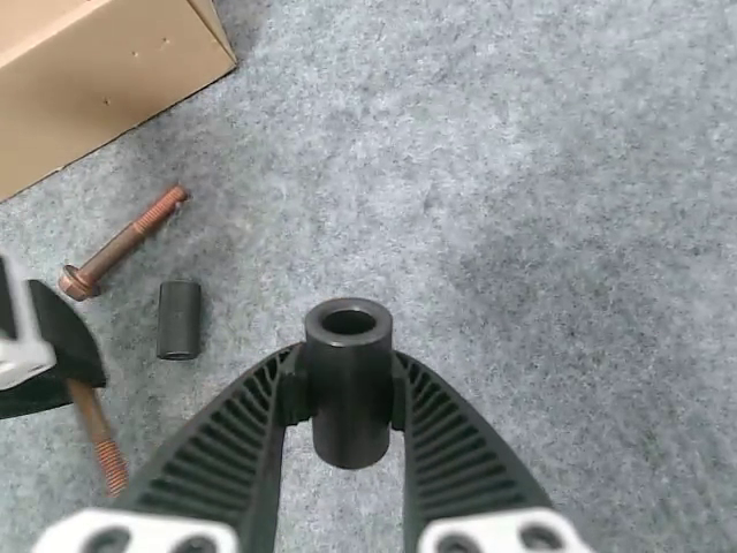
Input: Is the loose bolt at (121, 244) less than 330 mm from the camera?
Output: yes
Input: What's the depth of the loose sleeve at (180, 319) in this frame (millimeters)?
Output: 234 mm
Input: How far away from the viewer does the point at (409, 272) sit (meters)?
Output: 0.230 m
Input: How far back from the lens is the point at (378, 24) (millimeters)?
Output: 275 mm
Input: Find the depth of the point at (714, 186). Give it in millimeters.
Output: 210 mm
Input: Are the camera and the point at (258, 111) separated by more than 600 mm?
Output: no
